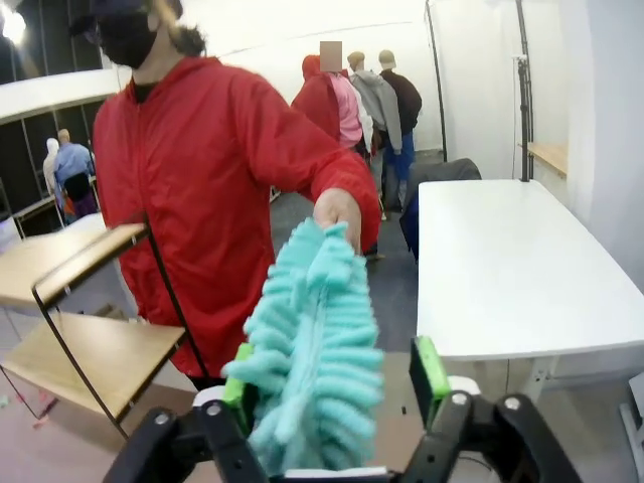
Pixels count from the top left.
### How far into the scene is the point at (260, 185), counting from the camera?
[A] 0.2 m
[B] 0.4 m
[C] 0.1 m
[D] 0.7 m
D

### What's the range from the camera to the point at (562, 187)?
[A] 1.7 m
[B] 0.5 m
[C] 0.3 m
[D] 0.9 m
A

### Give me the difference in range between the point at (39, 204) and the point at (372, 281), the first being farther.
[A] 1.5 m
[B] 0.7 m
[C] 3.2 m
C

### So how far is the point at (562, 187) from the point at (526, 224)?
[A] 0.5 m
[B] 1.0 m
B

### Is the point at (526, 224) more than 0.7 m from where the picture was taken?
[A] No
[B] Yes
B

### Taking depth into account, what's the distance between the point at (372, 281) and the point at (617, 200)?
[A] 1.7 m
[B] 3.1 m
A

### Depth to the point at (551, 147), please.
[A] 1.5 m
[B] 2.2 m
B

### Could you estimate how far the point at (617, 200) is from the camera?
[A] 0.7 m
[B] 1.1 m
B

